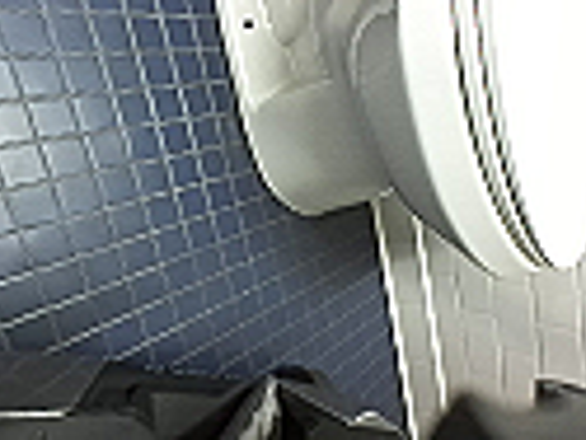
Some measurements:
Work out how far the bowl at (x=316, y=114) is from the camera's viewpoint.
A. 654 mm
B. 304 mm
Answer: A
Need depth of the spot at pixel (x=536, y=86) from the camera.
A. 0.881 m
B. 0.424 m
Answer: B
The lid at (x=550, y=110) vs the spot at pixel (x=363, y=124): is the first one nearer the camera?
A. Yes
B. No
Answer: A
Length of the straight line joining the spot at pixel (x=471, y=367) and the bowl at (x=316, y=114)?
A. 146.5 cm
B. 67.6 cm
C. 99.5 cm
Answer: B
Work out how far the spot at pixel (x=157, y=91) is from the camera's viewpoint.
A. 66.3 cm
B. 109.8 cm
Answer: A
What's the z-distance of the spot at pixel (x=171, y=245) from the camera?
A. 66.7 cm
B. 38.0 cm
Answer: A
